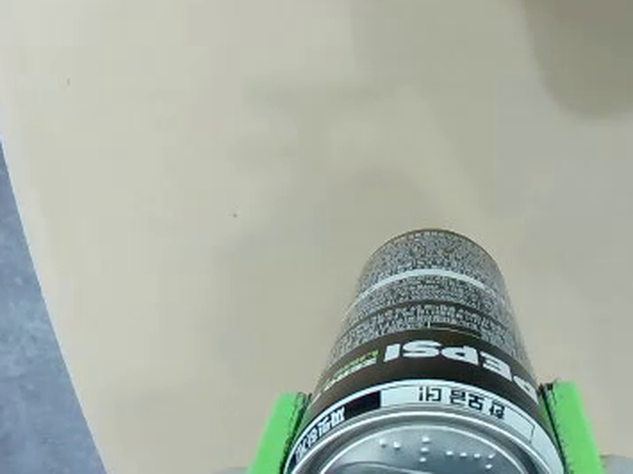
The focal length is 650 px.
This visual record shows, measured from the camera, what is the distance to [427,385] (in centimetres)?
11.1

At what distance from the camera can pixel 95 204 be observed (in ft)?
1.446

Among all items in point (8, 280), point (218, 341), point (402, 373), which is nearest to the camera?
point (402, 373)

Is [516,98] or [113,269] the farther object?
[113,269]

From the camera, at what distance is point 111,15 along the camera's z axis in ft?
1.349

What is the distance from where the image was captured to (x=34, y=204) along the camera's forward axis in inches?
17.85

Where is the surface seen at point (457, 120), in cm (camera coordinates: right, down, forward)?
(8.4, -7.0, 37.6)

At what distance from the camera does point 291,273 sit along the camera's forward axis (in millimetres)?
418

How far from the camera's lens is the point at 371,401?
110 mm

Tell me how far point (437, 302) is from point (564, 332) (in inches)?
10.60

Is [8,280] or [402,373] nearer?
[402,373]

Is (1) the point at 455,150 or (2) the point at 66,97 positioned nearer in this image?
(1) the point at 455,150

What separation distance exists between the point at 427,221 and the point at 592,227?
103 millimetres

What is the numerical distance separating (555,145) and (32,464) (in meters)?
1.752

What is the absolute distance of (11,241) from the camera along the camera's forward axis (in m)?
1.510

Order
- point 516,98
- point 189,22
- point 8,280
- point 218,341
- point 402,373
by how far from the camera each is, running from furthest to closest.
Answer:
point 8,280, point 218,341, point 189,22, point 516,98, point 402,373

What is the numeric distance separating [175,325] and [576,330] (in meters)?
0.270

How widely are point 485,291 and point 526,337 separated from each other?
0.246 metres

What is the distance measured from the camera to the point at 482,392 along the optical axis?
0.109 metres

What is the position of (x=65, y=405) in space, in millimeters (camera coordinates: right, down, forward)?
(-659, 443, 1574)

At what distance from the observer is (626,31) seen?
342mm

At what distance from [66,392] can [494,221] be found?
57.56 inches

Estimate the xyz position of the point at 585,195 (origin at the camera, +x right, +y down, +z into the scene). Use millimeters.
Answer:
(162, -25, 366)
